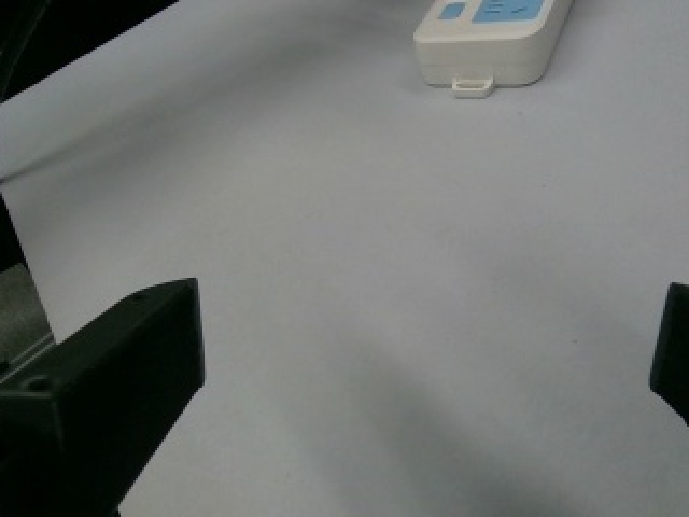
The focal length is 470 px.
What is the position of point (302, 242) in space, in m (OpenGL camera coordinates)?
(-0.020, 0.008, -0.228)

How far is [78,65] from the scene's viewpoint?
51.9 cm

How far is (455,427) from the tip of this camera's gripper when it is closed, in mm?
63

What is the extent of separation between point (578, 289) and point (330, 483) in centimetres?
10.8

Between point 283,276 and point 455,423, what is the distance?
10.4 cm

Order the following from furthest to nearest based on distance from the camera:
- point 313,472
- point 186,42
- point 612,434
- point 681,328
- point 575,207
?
point 186,42 → point 575,207 → point 313,472 → point 612,434 → point 681,328

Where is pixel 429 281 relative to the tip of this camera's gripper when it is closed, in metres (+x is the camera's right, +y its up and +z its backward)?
(0.017, -0.003, -0.075)

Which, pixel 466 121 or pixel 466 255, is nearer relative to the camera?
pixel 466 255

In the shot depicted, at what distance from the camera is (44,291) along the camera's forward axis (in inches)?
10.92

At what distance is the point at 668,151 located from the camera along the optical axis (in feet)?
0.600

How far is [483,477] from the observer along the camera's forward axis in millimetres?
136

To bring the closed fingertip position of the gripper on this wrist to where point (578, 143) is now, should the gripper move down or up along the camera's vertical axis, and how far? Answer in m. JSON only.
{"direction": "up", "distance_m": 0.058}

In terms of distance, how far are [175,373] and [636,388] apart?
0.424ft

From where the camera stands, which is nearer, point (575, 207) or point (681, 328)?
point (681, 328)

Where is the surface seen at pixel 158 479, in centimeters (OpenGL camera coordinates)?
(-6.8, -8.1, -17.7)

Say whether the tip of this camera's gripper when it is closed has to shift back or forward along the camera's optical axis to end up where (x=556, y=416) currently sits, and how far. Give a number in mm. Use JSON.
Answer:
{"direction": "forward", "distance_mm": 27}

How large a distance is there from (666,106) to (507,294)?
120mm

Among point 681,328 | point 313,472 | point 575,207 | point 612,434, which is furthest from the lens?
point 575,207

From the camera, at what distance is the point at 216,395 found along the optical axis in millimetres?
190

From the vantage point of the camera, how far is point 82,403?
0.214ft

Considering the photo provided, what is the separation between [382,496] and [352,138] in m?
0.186

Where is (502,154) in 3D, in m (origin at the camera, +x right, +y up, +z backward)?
(0.075, 0.049, -0.216)

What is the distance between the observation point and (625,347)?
0.469 feet

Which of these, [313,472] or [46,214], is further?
[46,214]

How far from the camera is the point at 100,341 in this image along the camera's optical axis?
73 millimetres

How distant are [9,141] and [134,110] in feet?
0.457

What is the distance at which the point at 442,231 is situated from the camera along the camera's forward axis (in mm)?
200
